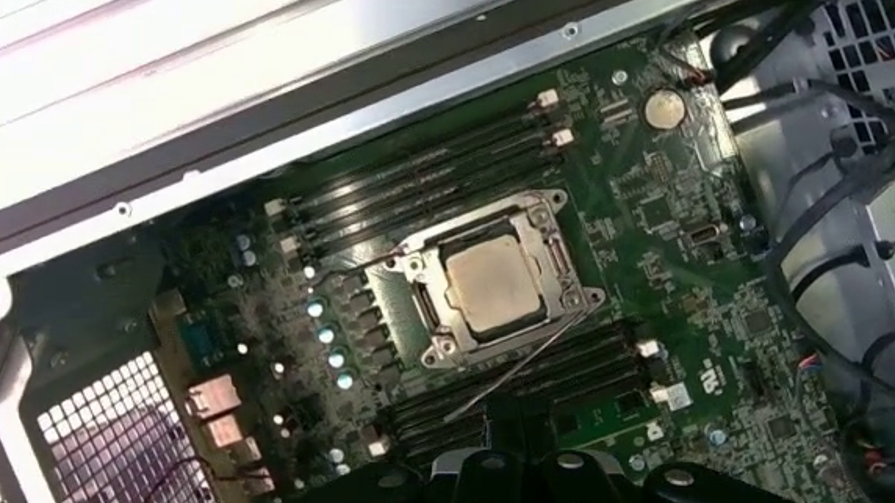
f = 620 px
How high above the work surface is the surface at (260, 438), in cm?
It's 4.2 cm up.
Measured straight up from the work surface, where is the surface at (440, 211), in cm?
Its height is 3.2 cm.
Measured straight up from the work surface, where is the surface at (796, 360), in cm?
Its height is 3.0 cm.
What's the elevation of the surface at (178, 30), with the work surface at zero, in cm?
Its height is 0.0 cm.
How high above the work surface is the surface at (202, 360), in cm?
Its height is 3.9 cm.
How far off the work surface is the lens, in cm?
The camera is at 35.1 cm.
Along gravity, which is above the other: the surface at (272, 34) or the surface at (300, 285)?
It's the surface at (300, 285).
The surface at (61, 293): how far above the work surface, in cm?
It's 14.0 cm up.
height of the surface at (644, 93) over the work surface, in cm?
Its height is 2.9 cm.
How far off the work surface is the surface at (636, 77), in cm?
Its height is 2.8 cm.
